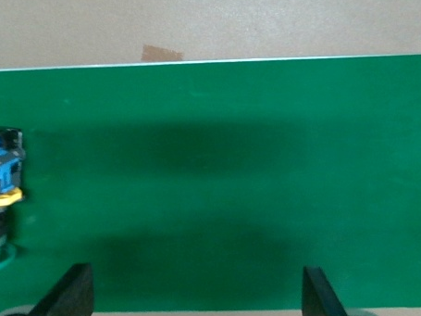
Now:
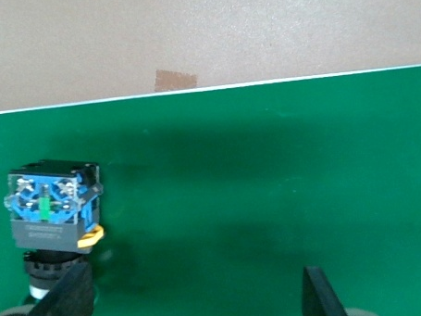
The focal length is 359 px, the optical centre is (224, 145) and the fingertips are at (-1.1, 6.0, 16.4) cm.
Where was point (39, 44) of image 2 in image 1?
[28, 10]
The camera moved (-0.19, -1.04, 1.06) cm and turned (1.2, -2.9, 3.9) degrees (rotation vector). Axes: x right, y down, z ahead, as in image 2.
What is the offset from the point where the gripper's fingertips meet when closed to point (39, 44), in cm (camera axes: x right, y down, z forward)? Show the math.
Same point in image 1: (28, 10)
Lens distortion: small
With the camera's turn undone = (28, 10) rotated by (-1.2, 2.9, -3.9) degrees = (44, 34)
Shift in y = 34 - 44 = -10 px
Pixels from centre = 34 - 145 = -111 px
Depth = (focal length * move down - pixels from centre * move ahead) / shift = (359 * (-1.04) - (-111) * 1.06) / (-10) = (-373.36 - (-117.66)) / (-10) = -255.7 / (-10) = 25.6 cm
Right of the camera: about -13.4 cm
Down from the camera: about -7.2 cm
Offset = (right, down, depth) - fingertips = (-13.4, -7.2, 25.6) - (-1.1, 6.0, 16.4) = (-12.3, -13.2, 9.2) cm
If I closed now, would that point be between the fingertips? no
